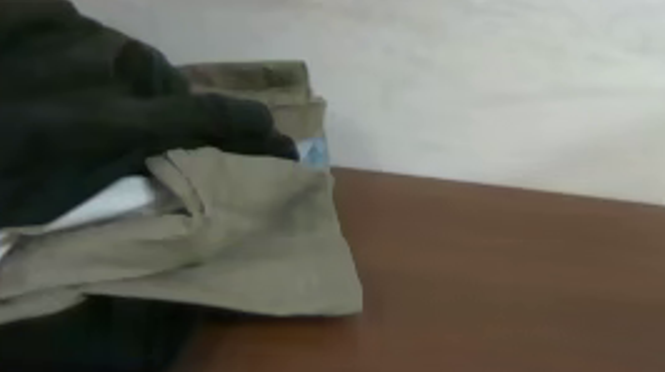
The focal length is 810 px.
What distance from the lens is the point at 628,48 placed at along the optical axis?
0.568 meters

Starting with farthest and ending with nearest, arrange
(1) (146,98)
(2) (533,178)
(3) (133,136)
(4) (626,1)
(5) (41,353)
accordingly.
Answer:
(2) (533,178) → (4) (626,1) → (1) (146,98) → (3) (133,136) → (5) (41,353)

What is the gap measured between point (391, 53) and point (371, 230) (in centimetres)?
14.1

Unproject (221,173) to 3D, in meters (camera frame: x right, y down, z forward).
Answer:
(-0.054, -0.005, 0.433)

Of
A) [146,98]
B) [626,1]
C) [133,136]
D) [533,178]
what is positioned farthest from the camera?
[533,178]

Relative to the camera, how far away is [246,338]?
429 mm

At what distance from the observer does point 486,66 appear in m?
0.596

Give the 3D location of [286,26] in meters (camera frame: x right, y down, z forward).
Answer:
(-0.030, -0.113, 0.618)

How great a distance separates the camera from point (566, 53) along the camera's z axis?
0.580 m

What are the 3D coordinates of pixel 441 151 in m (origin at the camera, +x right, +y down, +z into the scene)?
(0.085, -0.027, 0.629)

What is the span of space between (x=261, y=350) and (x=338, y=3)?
28.5 cm

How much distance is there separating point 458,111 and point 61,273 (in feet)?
1.058

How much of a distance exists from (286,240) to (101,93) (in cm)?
12.4

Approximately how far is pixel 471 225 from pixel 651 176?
158mm

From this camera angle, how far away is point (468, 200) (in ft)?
1.954

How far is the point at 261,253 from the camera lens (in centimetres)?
44.6

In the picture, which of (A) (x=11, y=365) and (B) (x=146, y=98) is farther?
(B) (x=146, y=98)

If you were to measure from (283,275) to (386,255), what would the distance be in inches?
3.69

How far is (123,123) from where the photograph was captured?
42.9cm

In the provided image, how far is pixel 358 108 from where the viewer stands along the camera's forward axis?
63.0cm

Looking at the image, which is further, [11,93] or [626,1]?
[626,1]

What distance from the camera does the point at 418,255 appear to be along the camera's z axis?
1.691 feet
